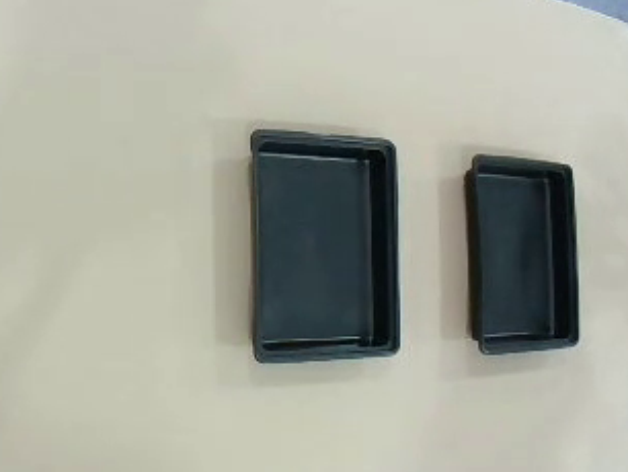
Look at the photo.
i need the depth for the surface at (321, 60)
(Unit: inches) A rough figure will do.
Roughly 26 inches.

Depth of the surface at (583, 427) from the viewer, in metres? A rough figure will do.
Its depth is about 0.79 metres.

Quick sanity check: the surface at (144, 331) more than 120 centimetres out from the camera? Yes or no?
no

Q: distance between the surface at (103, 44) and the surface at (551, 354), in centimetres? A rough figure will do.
About 55 centimetres, straight-line.

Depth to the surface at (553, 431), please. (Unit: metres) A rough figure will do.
About 0.77 metres.

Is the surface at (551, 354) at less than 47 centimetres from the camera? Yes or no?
no

